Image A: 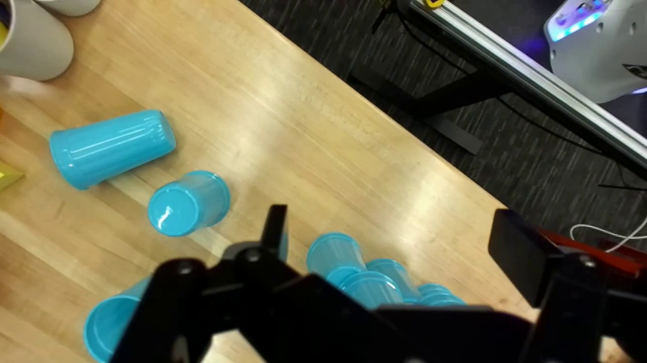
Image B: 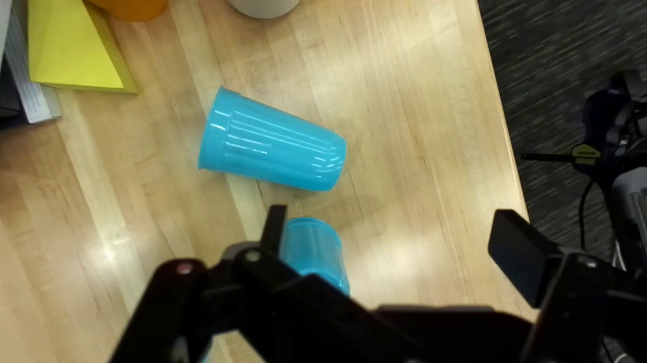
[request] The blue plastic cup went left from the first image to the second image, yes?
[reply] No
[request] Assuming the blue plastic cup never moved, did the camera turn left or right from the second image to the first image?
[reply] Right
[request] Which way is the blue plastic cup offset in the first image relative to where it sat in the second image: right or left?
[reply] Left
